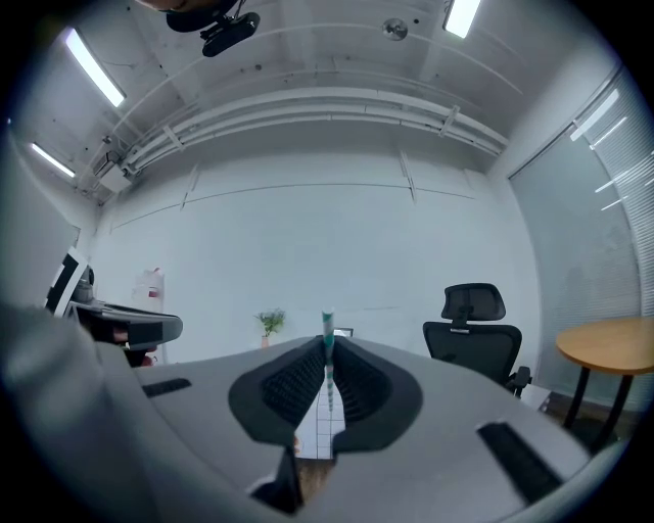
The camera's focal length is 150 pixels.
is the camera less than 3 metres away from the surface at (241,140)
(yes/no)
Yes
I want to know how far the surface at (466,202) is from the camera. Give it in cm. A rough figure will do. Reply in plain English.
In this image, the depth of the surface at (466,202) is roughly 139 centimetres.
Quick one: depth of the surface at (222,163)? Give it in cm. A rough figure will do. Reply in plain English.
From where the picture was taken, the surface at (222,163) is about 152 centimetres away.
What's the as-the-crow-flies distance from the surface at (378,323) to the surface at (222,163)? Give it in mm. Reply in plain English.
Taking depth into account, the surface at (378,323) and the surface at (222,163) are 2443 millimetres apart.
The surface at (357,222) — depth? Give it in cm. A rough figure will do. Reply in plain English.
The surface at (357,222) lies at roughly 129 centimetres from the camera.
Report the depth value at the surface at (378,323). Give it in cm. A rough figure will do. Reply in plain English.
Along the camera's viewing axis, the surface at (378,323) is 110 centimetres out.
